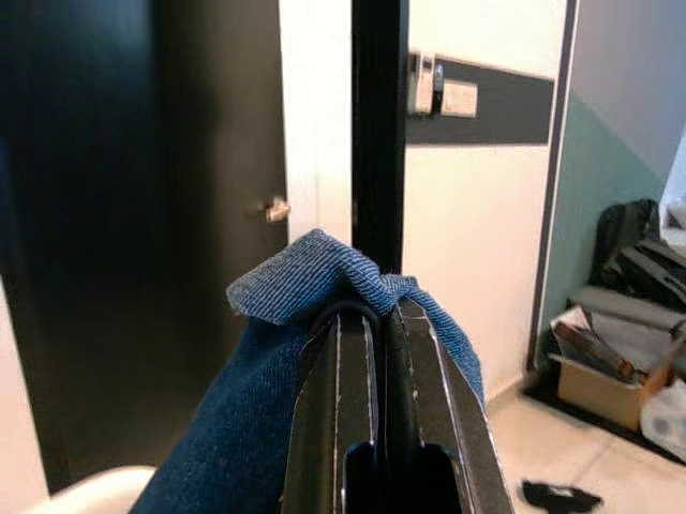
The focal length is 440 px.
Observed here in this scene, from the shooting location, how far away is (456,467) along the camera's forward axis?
0.060 metres

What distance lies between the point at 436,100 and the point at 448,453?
1301 mm

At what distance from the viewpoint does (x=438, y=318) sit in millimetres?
108

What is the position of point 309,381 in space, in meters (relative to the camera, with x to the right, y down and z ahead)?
(-0.006, 0.021, 0.073)

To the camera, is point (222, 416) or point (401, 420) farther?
point (222, 416)

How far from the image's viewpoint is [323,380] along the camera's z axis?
7.1 cm

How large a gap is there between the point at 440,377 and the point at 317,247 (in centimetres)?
4.1

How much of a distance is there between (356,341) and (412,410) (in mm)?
18

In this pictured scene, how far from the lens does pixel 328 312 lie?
0.092m

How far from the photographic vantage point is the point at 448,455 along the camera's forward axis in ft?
0.201

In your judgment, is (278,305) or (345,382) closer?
(345,382)

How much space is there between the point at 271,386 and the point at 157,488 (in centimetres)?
3.9

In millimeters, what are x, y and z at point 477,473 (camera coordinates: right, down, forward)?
(18, 30, 61)

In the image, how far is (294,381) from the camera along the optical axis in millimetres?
96

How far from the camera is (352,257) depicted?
0.094 meters

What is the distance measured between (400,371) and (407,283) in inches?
1.35

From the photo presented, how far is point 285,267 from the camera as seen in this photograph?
10.1 centimetres

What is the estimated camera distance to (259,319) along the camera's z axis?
4.13 inches

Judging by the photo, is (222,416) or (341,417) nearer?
(341,417)

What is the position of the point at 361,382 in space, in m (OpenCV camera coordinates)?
(0.003, 0.020, 0.071)
